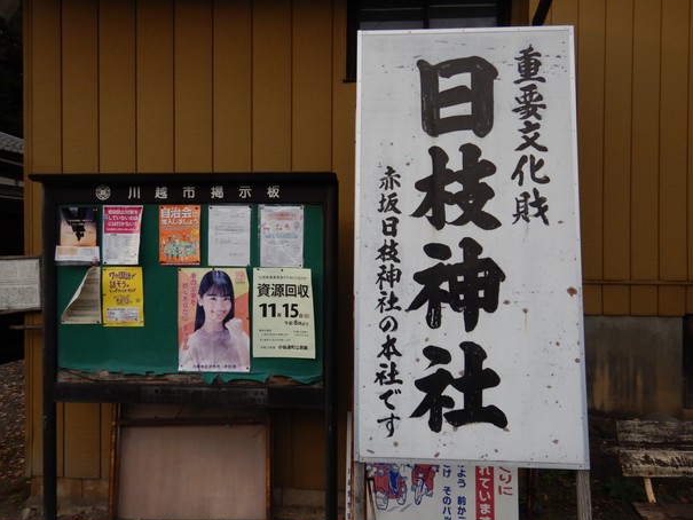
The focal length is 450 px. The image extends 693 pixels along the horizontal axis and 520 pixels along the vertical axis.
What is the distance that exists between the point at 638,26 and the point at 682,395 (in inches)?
161

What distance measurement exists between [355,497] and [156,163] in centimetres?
326

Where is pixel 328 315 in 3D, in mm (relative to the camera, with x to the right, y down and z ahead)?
(-130, 394, 3177)

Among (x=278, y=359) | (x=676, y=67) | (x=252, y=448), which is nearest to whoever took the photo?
(x=278, y=359)

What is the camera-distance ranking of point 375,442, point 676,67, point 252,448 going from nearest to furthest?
1. point 375,442
2. point 252,448
3. point 676,67

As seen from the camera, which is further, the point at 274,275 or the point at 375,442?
the point at 274,275

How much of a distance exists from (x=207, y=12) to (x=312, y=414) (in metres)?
3.78

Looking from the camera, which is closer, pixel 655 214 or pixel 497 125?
pixel 497 125

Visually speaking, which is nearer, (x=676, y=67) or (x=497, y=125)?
(x=497, y=125)

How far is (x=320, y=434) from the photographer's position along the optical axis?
13.2ft

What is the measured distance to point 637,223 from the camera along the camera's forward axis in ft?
16.0

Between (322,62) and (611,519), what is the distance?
4825 mm

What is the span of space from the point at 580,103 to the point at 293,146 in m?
3.22

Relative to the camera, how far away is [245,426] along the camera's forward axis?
3.90 metres

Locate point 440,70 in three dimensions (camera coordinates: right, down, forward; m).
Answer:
(0.59, -1.19, 2.80)

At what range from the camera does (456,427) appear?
2661 mm

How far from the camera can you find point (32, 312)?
4.15 meters

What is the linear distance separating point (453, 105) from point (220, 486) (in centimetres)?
356

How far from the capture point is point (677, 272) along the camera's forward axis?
486cm

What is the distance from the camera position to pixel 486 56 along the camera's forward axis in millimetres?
2788

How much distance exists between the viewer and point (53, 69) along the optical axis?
4.14 meters

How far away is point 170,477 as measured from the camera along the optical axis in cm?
387

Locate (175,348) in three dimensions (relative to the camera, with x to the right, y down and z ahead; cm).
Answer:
(-128, 66, 335)
